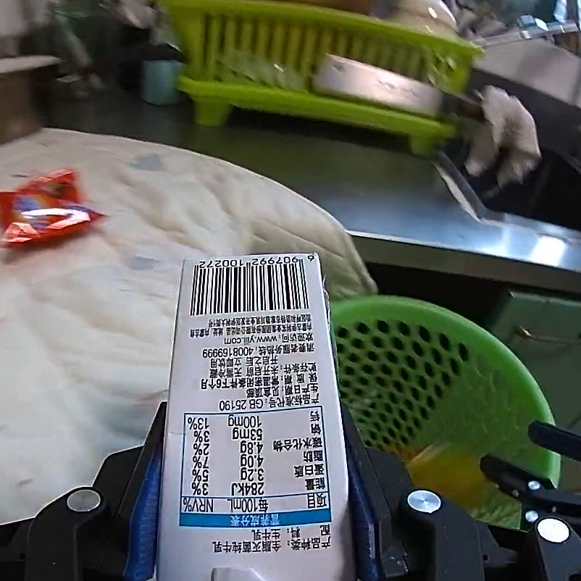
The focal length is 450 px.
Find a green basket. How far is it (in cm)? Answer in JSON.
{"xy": [424, 375], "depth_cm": 46.1}
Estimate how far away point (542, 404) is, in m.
0.344
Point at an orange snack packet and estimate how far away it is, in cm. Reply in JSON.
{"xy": [42, 211], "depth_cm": 30.2}
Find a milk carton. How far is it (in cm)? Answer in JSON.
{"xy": [256, 555], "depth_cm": 8.1}
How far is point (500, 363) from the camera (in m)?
0.395
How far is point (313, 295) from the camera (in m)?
0.120
